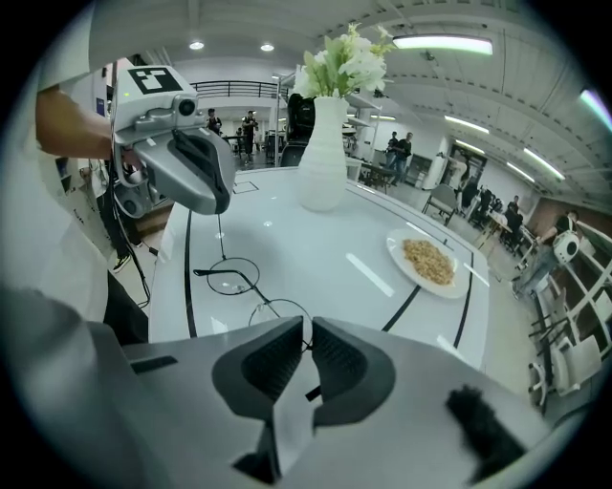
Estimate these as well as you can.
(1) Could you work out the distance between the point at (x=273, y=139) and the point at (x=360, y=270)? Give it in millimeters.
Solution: 4759
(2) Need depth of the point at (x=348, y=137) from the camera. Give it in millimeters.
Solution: 2249
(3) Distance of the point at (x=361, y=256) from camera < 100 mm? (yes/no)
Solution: No.
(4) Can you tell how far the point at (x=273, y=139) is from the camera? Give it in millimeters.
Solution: 3585
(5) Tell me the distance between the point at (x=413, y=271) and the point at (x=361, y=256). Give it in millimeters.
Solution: 75
